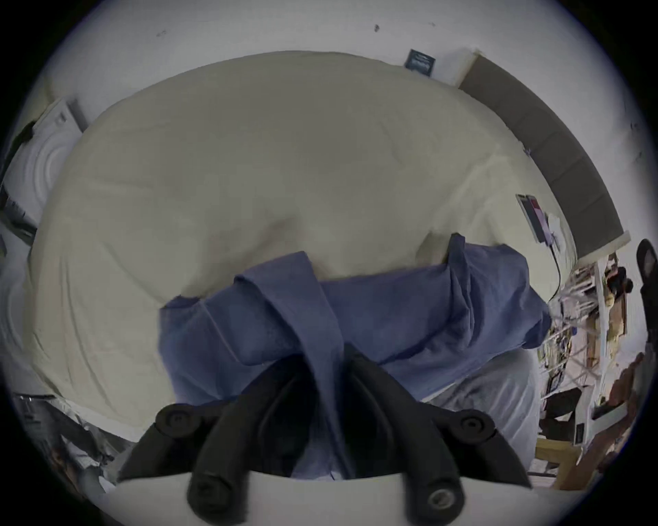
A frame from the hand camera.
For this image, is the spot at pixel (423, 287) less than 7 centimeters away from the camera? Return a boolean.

False

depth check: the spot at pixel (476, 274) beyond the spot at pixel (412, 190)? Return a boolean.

False

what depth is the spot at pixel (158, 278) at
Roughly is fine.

Around 15 centimeters.

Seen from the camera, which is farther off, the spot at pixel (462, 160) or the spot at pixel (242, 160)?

The spot at pixel (462, 160).

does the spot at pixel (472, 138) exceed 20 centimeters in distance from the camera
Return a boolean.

True

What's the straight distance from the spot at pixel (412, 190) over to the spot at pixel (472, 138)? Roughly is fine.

Around 38 centimeters.

